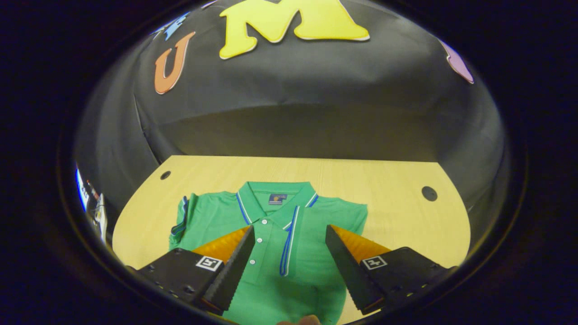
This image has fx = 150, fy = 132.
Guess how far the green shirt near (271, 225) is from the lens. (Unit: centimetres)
23.6
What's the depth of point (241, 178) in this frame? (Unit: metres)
0.360
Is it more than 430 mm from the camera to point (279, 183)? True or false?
false
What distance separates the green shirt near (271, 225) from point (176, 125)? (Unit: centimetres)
51.6
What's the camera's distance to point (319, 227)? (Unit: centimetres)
22.2
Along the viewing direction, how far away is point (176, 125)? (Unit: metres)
0.399
